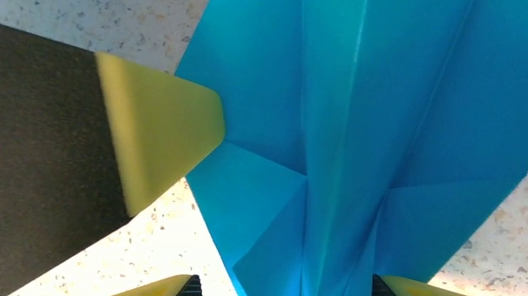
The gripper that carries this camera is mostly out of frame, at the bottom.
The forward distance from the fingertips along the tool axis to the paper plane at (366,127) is 0.6 cm.
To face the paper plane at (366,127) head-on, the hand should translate 1.8 cm right and 4.5 cm up.
